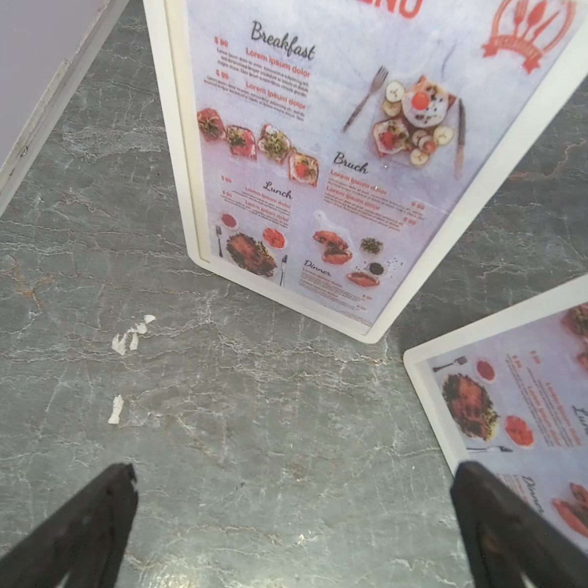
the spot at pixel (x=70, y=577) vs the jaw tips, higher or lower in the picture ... Lower
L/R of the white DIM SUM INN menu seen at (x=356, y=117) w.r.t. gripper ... Right
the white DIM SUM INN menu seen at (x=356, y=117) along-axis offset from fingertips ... 97 millimetres
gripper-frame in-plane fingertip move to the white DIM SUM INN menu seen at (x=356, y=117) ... 30 millimetres right; 87 millimetres up
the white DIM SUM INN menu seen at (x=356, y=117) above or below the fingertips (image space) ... Above
